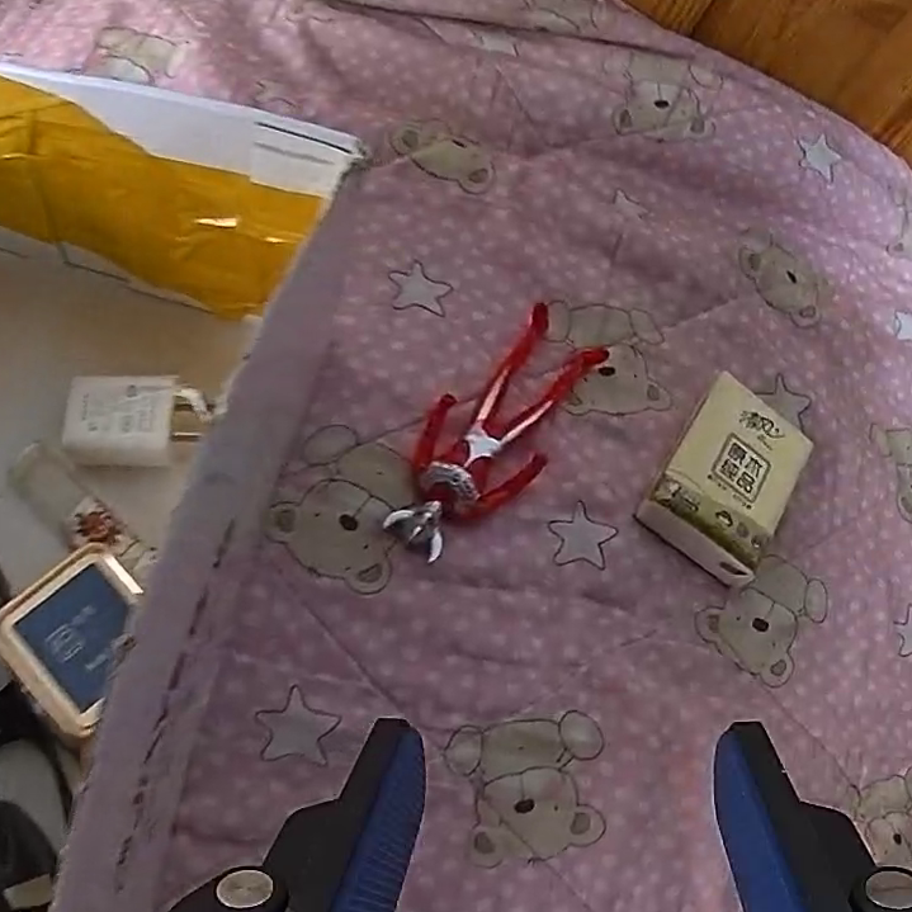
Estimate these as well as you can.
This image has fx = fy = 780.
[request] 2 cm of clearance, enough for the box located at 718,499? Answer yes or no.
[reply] No.
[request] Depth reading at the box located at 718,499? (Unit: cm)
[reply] 30.8 cm.
